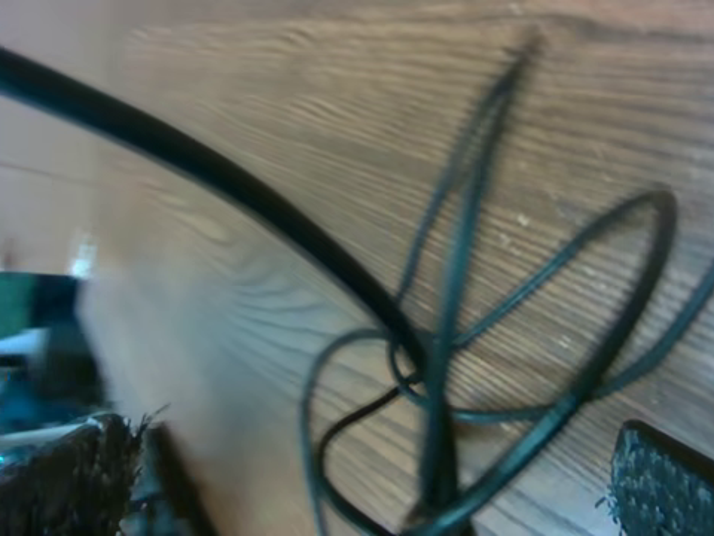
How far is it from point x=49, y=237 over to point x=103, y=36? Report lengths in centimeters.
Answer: Somewhere around 29.8 cm.
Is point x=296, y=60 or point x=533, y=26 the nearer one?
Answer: Point x=533, y=26, it seems.
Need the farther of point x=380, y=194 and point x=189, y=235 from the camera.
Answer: Point x=189, y=235.
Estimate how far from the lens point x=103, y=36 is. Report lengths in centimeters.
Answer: Looks like 68.7 cm.
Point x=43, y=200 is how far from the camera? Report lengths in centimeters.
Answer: Approximately 71.0 cm.
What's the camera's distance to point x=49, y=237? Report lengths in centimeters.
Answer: Looks like 73.0 cm.
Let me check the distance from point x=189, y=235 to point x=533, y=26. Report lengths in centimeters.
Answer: The distance is about 34.8 cm.
